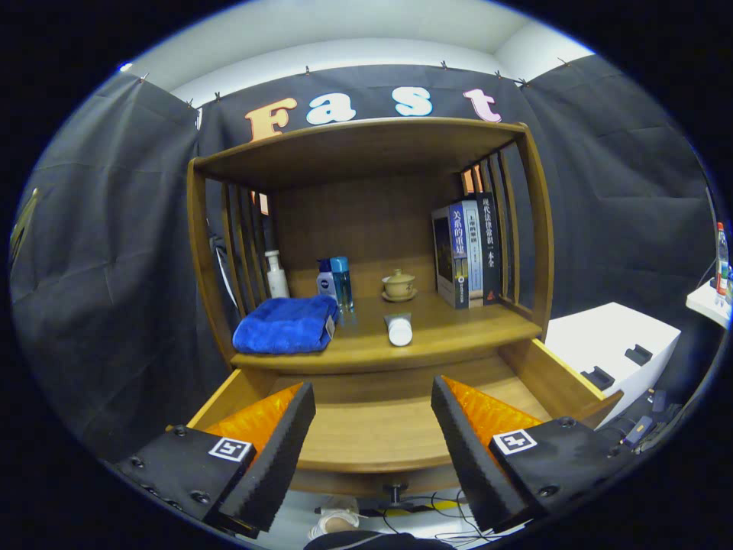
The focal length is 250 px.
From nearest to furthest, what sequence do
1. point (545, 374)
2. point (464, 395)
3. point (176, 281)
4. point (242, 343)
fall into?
1. point (464, 395)
2. point (545, 374)
3. point (242, 343)
4. point (176, 281)

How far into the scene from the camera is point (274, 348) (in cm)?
35.9

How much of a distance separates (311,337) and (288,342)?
3.9 cm

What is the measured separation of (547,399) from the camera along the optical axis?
0.26 metres

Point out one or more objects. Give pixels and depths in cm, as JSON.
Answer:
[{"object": "white tube", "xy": [399, 330], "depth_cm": 36.6}, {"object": "pulled-out wooden drawer", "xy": [376, 435], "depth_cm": 29.5}, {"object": "saucer", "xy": [399, 299], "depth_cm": 59.9}, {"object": "white pump bottle", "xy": [276, 275], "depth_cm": 56.7}, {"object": "folded blue towel", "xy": [286, 325], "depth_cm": 38.6}]

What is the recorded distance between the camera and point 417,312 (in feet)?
1.69

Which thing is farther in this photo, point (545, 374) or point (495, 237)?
point (495, 237)

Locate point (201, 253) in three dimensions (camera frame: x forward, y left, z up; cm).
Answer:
(33.4, 26.2, 4.1)

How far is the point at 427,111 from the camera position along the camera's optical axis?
2.550 feet

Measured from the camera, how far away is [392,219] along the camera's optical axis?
65.7 centimetres

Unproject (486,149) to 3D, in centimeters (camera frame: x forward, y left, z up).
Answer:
(39.7, -23.7, 29.1)

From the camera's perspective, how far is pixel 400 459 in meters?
0.24

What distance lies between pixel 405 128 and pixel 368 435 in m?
0.53

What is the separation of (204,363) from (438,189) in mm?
1079

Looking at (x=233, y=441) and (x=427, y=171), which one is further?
(x=427, y=171)

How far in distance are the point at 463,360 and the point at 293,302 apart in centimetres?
38.0

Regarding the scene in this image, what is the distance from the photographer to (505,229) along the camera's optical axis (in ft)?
1.47

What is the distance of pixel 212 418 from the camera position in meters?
0.24
